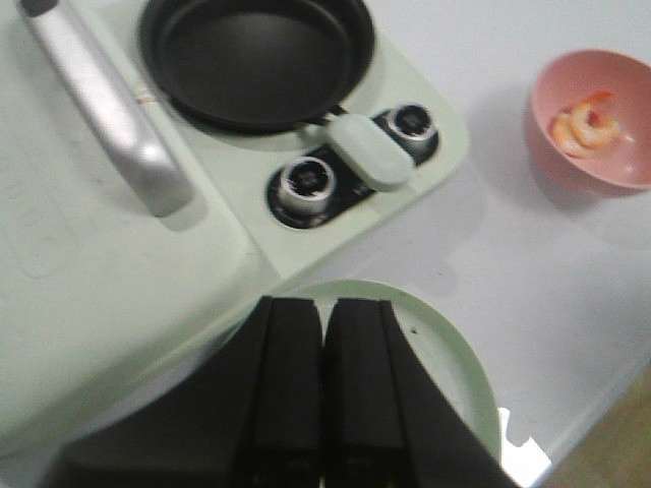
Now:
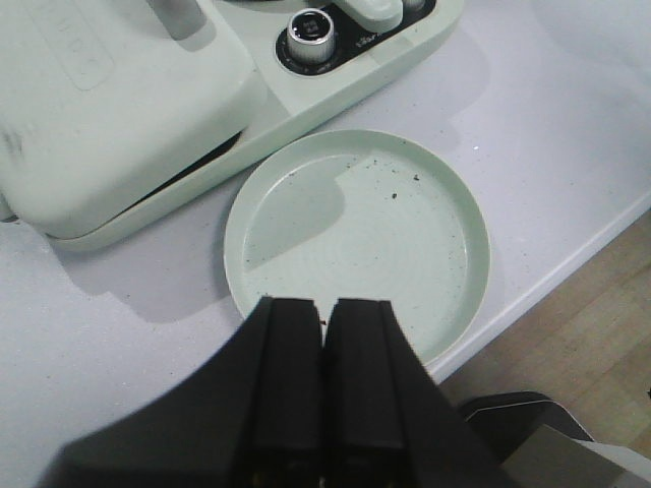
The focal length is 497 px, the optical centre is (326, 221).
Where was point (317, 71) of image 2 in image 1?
[312, 224]
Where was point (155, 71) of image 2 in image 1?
[129, 256]
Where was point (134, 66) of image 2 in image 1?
[103, 248]
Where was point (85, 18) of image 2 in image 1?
[43, 183]
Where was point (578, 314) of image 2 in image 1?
hidden
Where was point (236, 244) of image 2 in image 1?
hidden
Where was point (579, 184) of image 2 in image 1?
[583, 337]
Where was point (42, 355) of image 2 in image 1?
out of view
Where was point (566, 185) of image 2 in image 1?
[570, 338]
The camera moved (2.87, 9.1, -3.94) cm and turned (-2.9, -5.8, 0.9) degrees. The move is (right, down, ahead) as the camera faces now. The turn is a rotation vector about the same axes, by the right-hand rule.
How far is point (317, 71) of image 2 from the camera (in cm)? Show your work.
In image 1: (312, 224)
Lens distortion: small
Corrected for the turn = (312, 224) rotated by (2.9, 5.8, -0.9) degrees = (362, 199)
Parallax in y = 199 − 71 = 128 px
Pixels from centre = 199 − 221 = -22 px
Depth = (focal length × move down − pixels from centre × move ahead) ÷ parallax = (497 × 9.1 − (-22) × (-3.94)) ÷ 128 = (4522.7 − 86.68) ÷ 128 = 4436.02 ÷ 128 = 34.7 cm
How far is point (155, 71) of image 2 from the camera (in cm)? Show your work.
In image 1: (129, 256)
Lens distortion: small
Corrected for the turn = (129, 256) rotated by (2.9, 5.8, -0.9) degrees = (186, 233)
Parallax in y = 233 − 71 = 162 px
Pixels from centre = 233 − 221 = 12 px
Depth = (focal length × move down − pixels from centre × move ahead) ÷ parallax = (497 × 9.1 − 12 × (-3.94)) ÷ 162 = (4522.7 − (-47.28)) ÷ 162 = 4569.98 ÷ 162 = 28.2 cm
